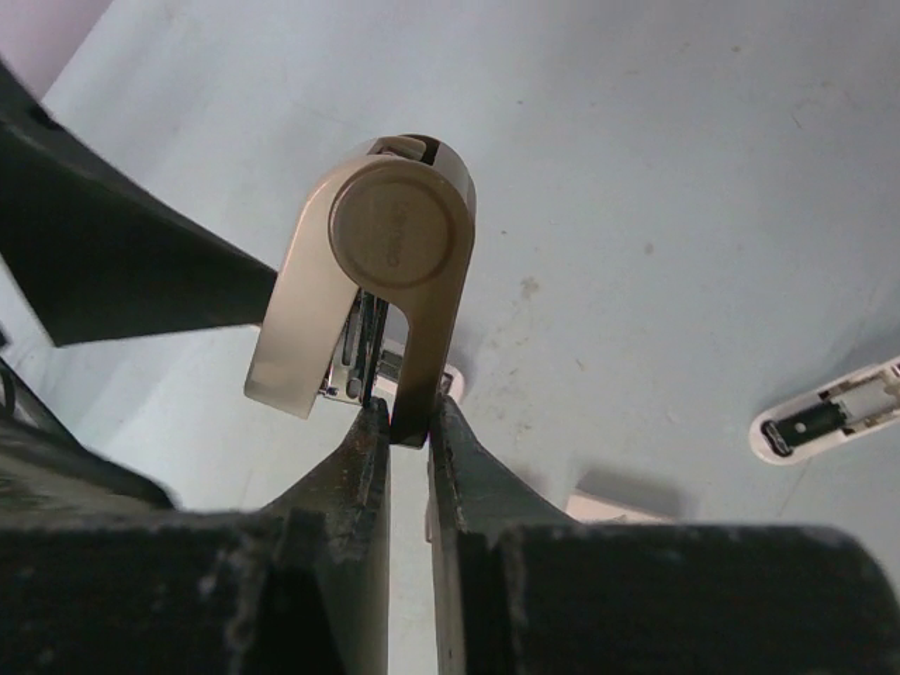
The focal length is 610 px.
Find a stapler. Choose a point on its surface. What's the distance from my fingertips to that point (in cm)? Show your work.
Where the fingertips would meet: pixel (409, 411), depth ≈ 14.9 cm
Stapler: pixel (380, 246), depth ≈ 11.0 cm
Ahead = object depth − fingertip depth = 11.0 − 14.9 = -3.9 cm
Right of the fingertips ≈ -0.5 cm
Down from the fingertips ≈ -3.4 cm
Total distance = √(ahead² + right² + down²) = √((-3.9)² + (-0.5)² + (-3.4)²) = 5.2 cm
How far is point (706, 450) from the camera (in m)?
0.310
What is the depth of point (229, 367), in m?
0.419
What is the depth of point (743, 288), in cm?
32.3
